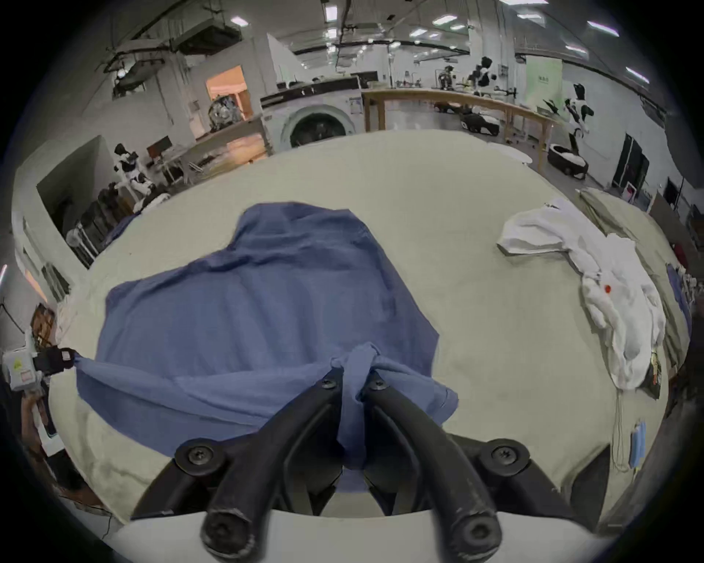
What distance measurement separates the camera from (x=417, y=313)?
186mm

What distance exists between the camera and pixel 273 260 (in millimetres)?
269

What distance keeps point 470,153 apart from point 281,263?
0.63 meters

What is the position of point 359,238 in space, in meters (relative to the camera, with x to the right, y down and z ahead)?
(0.009, -0.056, 0.265)

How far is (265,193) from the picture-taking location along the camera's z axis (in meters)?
0.44

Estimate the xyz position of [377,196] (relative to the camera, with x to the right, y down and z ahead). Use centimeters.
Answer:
(4.8, -15.6, 36.0)

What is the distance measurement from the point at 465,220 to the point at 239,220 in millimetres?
353

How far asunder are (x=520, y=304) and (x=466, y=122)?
4.17 m

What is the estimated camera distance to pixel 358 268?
24.2 cm

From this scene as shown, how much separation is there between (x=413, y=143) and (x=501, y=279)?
565 millimetres

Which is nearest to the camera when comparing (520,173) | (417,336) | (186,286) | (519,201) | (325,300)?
(417,336)

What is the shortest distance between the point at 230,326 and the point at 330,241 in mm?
166

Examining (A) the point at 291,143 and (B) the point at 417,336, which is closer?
(B) the point at 417,336

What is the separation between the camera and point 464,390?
0.15 metres

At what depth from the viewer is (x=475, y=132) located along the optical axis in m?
2.64

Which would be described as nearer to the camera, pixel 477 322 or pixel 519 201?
pixel 477 322

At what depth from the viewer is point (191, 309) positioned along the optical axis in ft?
0.82

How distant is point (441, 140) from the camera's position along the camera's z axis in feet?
1.91

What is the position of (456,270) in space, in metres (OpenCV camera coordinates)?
(0.128, -0.013, 0.234)

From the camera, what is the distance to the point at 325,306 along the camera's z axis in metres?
0.22

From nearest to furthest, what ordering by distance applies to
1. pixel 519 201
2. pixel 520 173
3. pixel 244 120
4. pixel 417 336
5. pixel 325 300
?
pixel 417 336 < pixel 325 300 < pixel 519 201 < pixel 520 173 < pixel 244 120

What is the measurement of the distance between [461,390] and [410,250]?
178 mm

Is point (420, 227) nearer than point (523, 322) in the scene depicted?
No
